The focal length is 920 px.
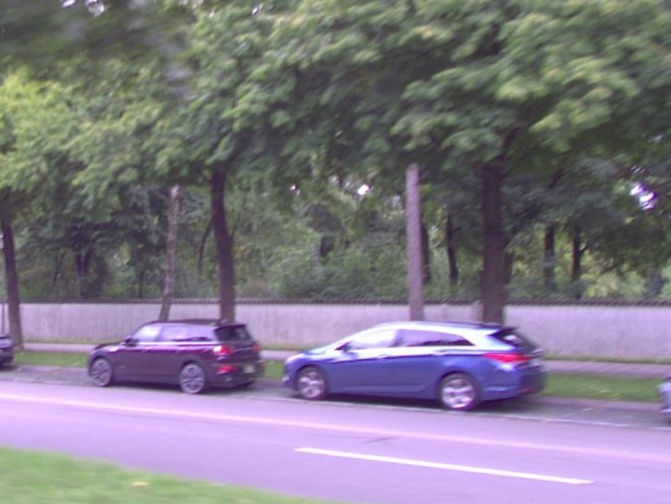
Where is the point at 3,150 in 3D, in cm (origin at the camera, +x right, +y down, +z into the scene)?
(-922, -282, 2470)

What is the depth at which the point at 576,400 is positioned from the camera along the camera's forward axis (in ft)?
56.4

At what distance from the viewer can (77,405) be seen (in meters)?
15.5

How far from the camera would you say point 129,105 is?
838 inches

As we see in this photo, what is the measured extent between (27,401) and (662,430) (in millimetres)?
10290

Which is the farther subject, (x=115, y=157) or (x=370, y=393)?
(x=115, y=157)

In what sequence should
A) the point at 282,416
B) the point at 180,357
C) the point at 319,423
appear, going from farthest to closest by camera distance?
1. the point at 180,357
2. the point at 282,416
3. the point at 319,423

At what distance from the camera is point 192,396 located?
18.3m

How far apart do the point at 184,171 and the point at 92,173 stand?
79.4 inches

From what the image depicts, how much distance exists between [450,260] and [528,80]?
147ft

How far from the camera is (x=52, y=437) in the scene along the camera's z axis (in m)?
10.9

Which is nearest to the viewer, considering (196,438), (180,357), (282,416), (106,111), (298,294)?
(196,438)

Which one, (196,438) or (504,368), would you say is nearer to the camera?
(196,438)

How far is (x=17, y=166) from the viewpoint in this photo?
21266mm

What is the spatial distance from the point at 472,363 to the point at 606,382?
517cm

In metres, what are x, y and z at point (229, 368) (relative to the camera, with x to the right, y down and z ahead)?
(-2.12, 2.26, 18.41)

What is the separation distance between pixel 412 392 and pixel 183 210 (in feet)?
83.6

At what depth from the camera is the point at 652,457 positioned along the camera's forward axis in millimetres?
11252

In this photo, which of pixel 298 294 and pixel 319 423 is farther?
pixel 298 294

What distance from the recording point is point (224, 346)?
18448 mm

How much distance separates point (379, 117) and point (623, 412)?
21.2ft

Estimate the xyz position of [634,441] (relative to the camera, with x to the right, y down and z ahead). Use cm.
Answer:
(369, 237, 1285)

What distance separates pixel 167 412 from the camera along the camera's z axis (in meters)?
14.7
